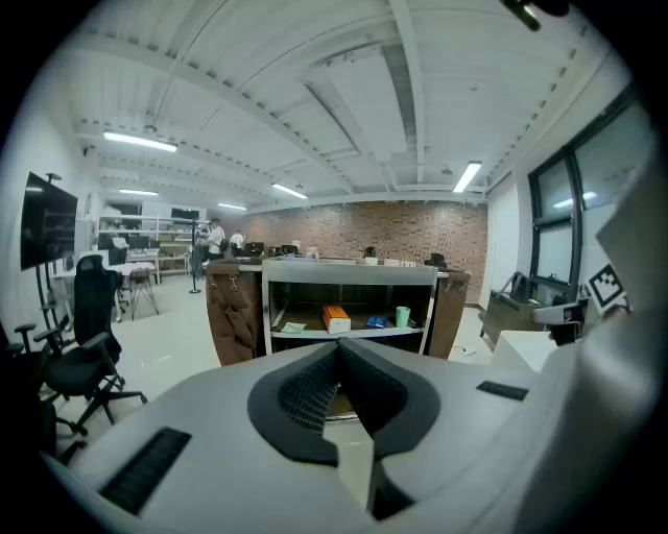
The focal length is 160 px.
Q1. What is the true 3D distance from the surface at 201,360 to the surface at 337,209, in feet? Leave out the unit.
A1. 14.6

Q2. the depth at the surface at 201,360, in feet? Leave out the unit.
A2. 3.8

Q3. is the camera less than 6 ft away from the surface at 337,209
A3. No

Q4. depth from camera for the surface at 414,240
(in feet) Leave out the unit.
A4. 12.0

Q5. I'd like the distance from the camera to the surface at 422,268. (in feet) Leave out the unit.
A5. 2.1

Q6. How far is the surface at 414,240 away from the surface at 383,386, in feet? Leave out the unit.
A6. 13.6

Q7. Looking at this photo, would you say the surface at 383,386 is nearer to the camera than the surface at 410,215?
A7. Yes

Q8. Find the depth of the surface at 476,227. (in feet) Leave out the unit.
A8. 9.8

